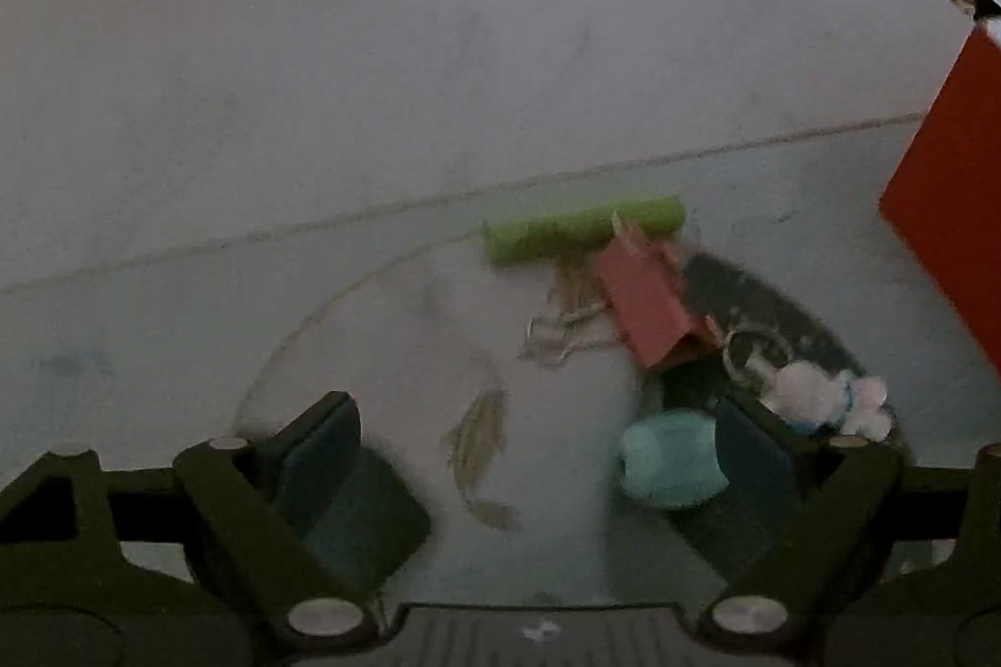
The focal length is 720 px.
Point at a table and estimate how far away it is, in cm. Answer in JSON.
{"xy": [354, 91], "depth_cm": 32.3}
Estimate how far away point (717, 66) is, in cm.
36.6
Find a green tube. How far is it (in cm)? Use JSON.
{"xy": [583, 228], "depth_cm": 26.6}
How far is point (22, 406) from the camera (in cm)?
19.6
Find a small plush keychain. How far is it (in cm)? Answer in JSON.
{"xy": [824, 392], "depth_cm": 22.7}
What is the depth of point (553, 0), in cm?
38.8
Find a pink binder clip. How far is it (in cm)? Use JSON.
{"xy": [651, 300], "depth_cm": 24.3}
